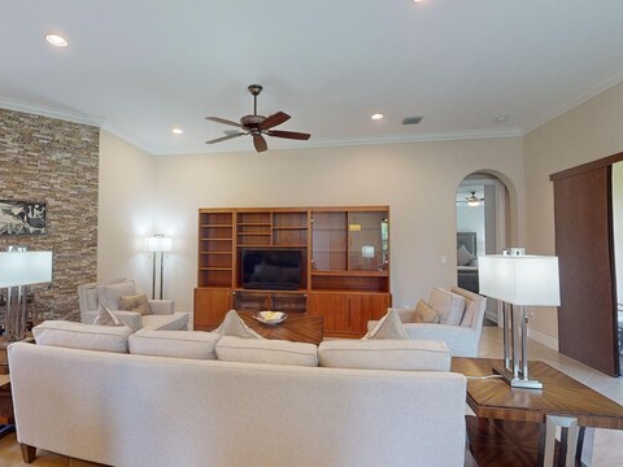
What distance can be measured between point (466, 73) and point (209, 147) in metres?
4.13

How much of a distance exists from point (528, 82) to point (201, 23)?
11.6ft

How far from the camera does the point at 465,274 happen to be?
21.6 feet

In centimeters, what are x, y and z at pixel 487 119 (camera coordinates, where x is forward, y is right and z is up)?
(498, 248, 163)

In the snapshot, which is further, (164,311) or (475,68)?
(164,311)

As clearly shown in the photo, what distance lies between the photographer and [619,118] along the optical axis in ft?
12.6

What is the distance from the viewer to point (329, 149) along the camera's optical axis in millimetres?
5719

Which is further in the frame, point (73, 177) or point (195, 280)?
point (195, 280)

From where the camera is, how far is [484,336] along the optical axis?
5.41 m

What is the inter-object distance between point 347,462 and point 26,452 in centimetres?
199

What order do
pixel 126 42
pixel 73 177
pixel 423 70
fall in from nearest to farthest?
pixel 126 42 < pixel 423 70 < pixel 73 177

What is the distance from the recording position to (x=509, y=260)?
1976mm

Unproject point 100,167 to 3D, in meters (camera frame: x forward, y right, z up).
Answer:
(4.53, -3.16, 0.98)

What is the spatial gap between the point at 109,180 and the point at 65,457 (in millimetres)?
3871

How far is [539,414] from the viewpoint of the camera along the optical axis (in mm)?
1686

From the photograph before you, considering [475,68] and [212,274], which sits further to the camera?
[212,274]

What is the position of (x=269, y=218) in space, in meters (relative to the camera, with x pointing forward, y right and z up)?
(5.63, -0.77, 0.26)

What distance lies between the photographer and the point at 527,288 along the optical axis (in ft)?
6.33

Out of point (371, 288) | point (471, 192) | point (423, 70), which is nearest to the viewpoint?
point (423, 70)

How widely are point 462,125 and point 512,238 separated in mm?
2032

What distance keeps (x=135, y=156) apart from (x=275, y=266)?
3.11m

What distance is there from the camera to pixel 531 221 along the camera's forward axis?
530cm

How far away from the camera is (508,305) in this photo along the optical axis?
2112 mm
